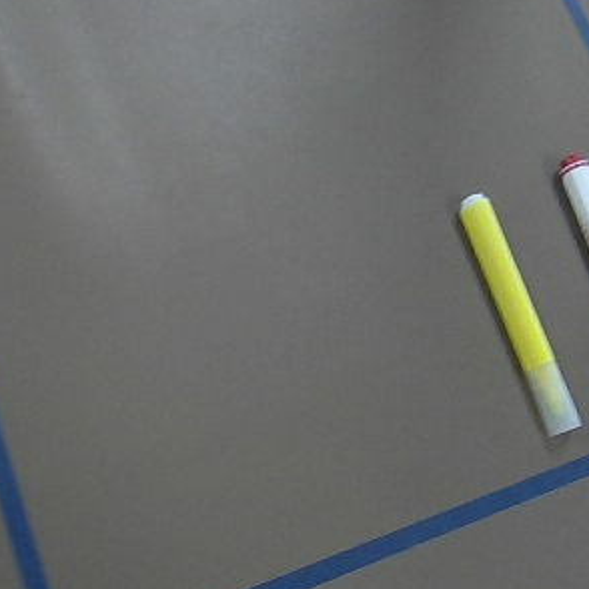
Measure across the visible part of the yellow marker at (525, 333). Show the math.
Physical size: about 13.5 cm
Opposite edges: (470, 198), (566, 431)
Apparent size = sqrt((566 - 470)^2 + (431 - 198)^2) = 252 px
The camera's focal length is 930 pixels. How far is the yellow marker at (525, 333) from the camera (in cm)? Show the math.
Depth = focal length * physical size / apparent size = 930 * 13.5 / 252 = 49.8 cm
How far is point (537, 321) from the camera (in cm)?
49.8
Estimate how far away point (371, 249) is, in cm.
48.4
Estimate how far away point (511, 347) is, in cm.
49.3
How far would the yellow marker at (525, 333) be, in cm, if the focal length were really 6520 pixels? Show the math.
Depth = focal length * physical size / apparent size = 6520 * 13.5 / 252 = 349.3 cm
